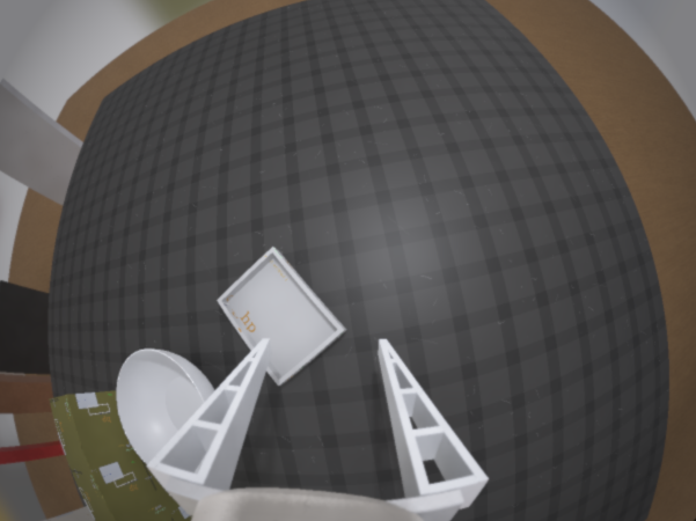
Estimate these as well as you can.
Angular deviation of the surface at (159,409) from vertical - 53°
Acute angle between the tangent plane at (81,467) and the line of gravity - 89°
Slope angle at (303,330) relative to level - 0°
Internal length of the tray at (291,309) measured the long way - 8.7 centimetres
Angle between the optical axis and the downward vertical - 16°
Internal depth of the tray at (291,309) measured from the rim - 1.0 centimetres
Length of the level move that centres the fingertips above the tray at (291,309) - 5.8 centimetres
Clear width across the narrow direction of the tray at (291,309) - 6.5 centimetres
